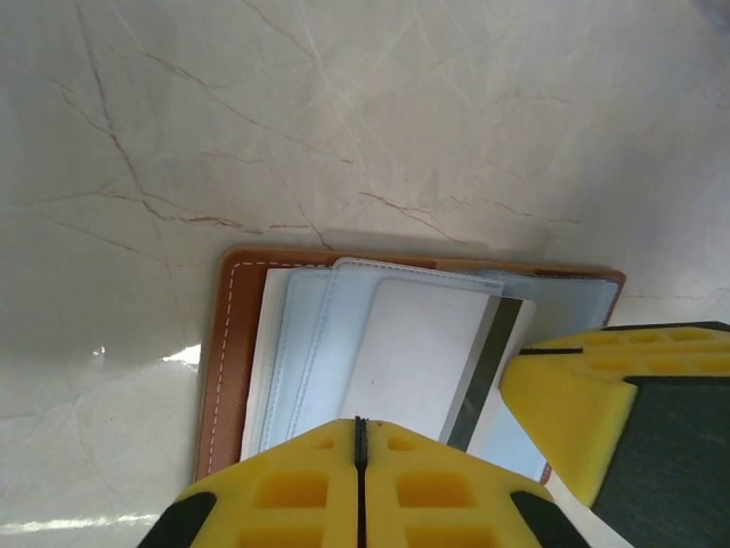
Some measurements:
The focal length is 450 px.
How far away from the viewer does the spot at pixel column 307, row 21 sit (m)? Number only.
0.089
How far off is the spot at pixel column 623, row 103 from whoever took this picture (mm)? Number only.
144
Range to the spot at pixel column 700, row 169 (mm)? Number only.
183
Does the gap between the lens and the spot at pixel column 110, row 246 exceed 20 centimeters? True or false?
false
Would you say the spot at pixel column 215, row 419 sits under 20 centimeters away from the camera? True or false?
true
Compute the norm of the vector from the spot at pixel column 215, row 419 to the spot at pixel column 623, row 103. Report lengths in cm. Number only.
15.5
